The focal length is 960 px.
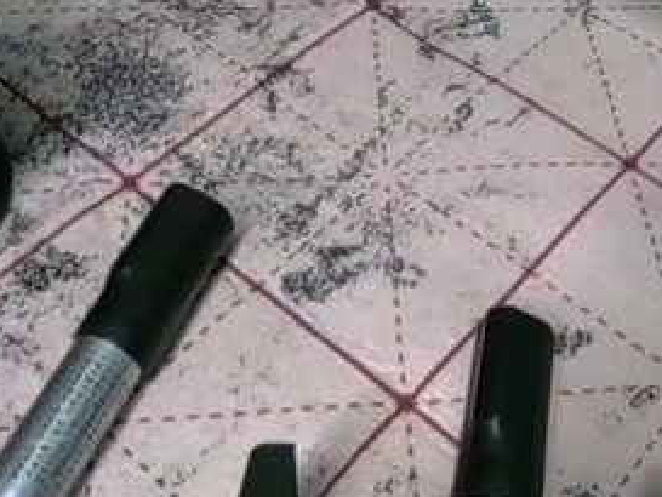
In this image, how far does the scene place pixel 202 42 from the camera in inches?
11.94

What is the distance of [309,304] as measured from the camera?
246mm

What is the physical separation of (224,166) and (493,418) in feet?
0.37

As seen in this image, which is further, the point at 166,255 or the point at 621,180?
the point at 621,180

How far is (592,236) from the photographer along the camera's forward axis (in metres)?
0.26

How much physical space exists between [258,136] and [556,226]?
0.09m

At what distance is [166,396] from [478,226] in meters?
0.09

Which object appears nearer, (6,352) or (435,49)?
(6,352)

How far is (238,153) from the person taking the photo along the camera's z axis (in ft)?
0.91

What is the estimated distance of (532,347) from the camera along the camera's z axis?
215 millimetres

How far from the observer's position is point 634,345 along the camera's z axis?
0.771 ft

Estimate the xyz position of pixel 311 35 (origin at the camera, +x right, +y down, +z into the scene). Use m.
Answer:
(-0.006, -0.068, 0.304)

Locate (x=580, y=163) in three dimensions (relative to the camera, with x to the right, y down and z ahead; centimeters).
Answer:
(7.3, -2.5, 27.1)

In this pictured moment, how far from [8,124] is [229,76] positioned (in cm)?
6.4

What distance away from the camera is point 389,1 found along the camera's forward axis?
31.6cm

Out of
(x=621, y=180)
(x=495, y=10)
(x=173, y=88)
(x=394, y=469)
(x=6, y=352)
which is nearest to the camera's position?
(x=394, y=469)

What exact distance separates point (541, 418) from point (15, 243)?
14.3 centimetres

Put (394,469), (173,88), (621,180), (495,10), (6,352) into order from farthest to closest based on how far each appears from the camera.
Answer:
(495,10), (173,88), (621,180), (6,352), (394,469)

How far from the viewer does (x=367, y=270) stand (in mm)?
252

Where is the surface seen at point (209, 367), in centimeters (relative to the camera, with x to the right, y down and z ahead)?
(-2.8, 2.8, 23.6)

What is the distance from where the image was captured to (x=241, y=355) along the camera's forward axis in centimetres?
23.8

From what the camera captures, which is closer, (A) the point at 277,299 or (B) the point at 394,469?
(B) the point at 394,469

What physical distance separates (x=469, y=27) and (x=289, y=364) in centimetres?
13.5
